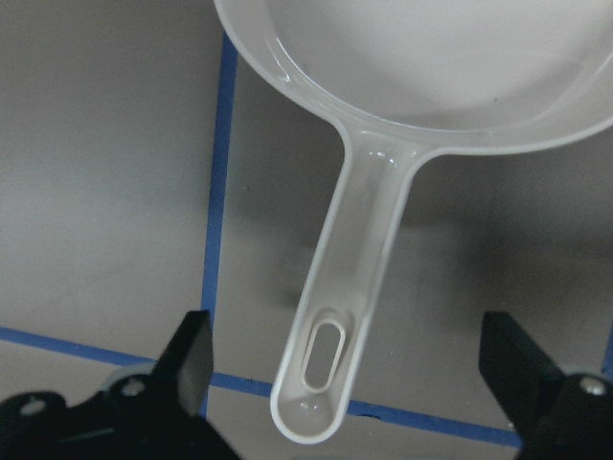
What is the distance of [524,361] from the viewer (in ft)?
0.38

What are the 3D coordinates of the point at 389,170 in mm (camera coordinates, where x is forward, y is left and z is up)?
(224, -40, 30)

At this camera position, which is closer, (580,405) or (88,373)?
(580,405)

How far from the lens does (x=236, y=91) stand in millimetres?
272

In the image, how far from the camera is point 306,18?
0.24m

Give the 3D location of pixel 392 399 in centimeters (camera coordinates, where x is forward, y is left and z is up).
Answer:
(26.4, -4.9, -10.1)

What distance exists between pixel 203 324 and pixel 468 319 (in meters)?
0.18

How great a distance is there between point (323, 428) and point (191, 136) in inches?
7.35

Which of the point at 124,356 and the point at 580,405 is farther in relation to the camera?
the point at 124,356

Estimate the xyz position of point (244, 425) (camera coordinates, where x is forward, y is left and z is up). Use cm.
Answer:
(28.1, 4.2, -12.5)

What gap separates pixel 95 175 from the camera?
28.9cm

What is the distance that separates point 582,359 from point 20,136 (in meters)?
0.37

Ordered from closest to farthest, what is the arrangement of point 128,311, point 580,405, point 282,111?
point 580,405 → point 282,111 → point 128,311

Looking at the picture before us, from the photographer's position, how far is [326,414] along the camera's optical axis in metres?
0.23

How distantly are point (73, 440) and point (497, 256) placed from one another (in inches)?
8.91

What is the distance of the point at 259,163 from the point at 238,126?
26 millimetres

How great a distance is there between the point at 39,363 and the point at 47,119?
0.543 ft

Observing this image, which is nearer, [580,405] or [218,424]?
[580,405]

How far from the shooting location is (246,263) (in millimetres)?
278

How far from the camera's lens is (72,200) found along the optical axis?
11.50 inches

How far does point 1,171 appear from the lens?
297 mm

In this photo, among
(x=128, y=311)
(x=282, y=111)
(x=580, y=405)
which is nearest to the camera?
(x=580, y=405)

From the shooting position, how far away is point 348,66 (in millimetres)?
242
